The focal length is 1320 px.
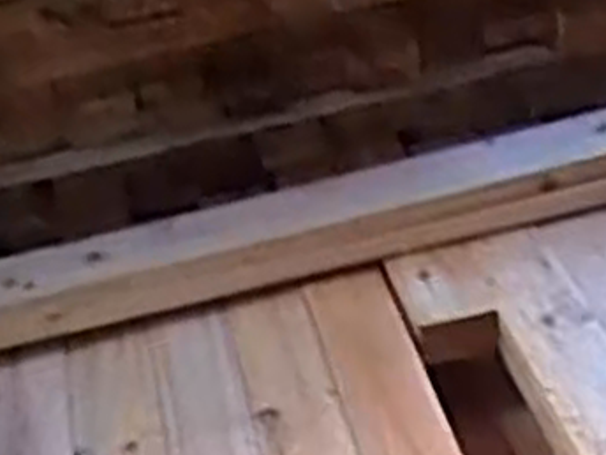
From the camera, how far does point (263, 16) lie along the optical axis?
0.748 metres

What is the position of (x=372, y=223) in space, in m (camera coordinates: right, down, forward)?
(0.036, -0.002, 0.685)

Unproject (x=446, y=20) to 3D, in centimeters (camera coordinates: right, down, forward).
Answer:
(8.3, -12.0, 77.3)

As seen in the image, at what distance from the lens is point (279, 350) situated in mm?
645

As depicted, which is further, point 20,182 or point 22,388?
point 20,182

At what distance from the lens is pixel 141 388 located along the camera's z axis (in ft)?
2.081

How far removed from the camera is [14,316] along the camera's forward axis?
0.654 meters

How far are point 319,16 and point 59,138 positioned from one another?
0.542 ft

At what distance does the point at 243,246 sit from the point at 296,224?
0.096 ft

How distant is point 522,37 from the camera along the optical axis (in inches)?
30.94

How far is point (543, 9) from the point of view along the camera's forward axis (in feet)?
2.530

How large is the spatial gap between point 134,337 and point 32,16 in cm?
19.1

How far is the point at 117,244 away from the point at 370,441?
0.595ft

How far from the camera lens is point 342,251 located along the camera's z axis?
0.687 m

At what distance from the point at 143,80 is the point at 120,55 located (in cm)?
2.0

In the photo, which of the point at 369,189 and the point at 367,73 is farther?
the point at 367,73

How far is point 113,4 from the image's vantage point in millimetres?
730

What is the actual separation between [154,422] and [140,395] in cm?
2.1

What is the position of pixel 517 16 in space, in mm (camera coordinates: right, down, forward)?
(124, -122, 773)

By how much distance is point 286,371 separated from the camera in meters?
0.632

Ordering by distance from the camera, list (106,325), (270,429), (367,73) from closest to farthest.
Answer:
(270,429)
(106,325)
(367,73)

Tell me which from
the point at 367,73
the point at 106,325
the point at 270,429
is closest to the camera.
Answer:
the point at 270,429

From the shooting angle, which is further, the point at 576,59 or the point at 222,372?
the point at 576,59
